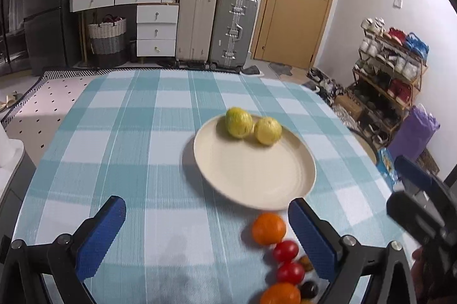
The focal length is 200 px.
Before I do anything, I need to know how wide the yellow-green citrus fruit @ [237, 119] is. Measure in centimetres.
5.1 centimetres
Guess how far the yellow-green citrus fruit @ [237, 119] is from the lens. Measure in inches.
13.6 inches
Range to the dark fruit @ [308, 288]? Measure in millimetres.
162 millimetres
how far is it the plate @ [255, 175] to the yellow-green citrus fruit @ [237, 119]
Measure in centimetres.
10.4 centimetres
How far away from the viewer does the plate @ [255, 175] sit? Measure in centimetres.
32.6 centimetres
